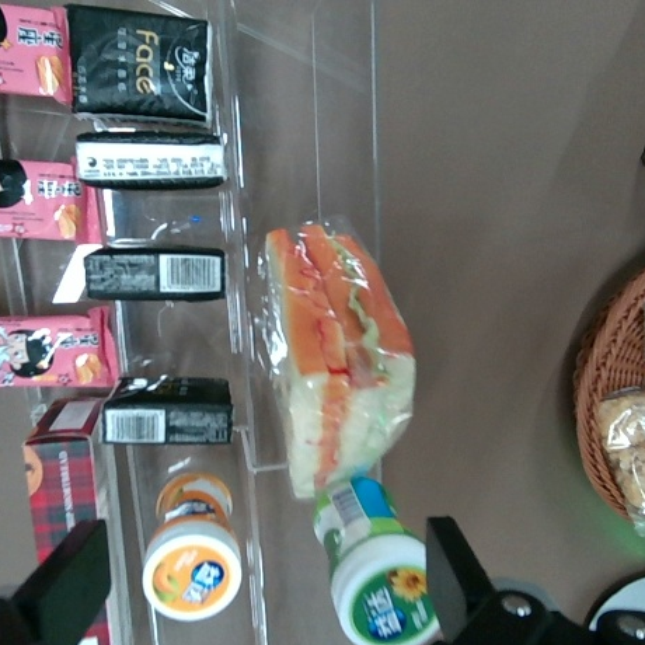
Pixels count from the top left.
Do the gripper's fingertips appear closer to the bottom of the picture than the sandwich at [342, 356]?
Yes
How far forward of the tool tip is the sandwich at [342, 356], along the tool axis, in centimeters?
5 centimeters
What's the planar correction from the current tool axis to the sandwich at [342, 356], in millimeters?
Right by 23 millimeters / up by 40 millimeters
